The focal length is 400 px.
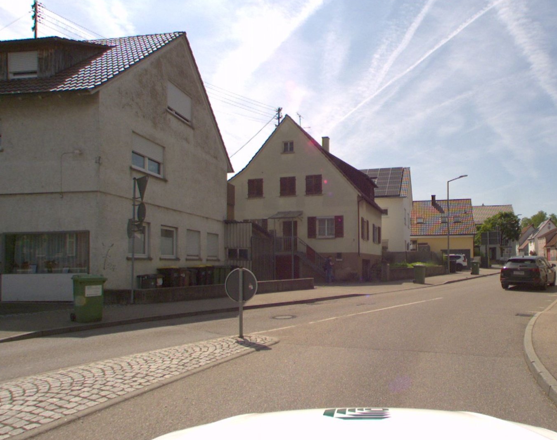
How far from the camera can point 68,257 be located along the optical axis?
14005 millimetres

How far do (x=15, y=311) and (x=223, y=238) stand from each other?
11.0 m

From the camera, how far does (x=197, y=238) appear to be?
19.3m

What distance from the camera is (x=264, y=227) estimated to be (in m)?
26.6

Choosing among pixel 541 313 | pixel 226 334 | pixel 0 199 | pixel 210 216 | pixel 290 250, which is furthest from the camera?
pixel 290 250

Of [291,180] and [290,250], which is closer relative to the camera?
[290,250]

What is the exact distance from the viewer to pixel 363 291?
55.1 feet

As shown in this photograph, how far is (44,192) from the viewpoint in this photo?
550 inches

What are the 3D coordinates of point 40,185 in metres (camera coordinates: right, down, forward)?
(-7.05, -0.96, 13.98)

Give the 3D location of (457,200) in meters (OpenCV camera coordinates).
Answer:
(22.79, -2.49, 47.95)

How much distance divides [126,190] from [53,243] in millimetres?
2717

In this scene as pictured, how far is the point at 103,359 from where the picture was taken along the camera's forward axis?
605 centimetres

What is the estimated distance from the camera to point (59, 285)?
1346 cm

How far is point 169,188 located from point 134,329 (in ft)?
28.4

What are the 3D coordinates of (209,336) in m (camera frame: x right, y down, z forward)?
(-1.23, 2.20, 7.81)

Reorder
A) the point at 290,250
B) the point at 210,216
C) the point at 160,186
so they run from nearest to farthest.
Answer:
1. the point at 160,186
2. the point at 210,216
3. the point at 290,250

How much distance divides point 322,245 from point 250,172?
6873mm

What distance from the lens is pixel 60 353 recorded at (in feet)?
22.2

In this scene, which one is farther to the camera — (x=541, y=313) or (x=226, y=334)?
(x=541, y=313)

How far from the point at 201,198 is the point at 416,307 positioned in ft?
39.3

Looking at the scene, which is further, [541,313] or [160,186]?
[160,186]

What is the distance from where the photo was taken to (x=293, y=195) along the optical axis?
85.5 feet

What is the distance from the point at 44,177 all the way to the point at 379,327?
11387 millimetres
